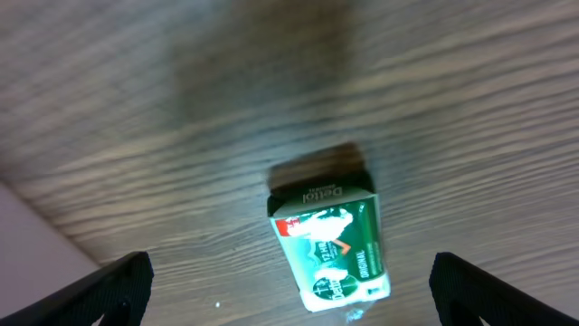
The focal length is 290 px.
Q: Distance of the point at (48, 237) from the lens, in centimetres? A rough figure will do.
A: 17 centimetres
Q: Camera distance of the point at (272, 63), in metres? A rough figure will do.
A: 0.13 metres
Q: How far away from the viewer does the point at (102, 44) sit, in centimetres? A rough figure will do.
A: 12 centimetres
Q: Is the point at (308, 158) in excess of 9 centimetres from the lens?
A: yes
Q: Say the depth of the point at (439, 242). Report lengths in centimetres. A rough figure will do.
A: 20 centimetres
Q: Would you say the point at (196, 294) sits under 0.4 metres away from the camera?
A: yes
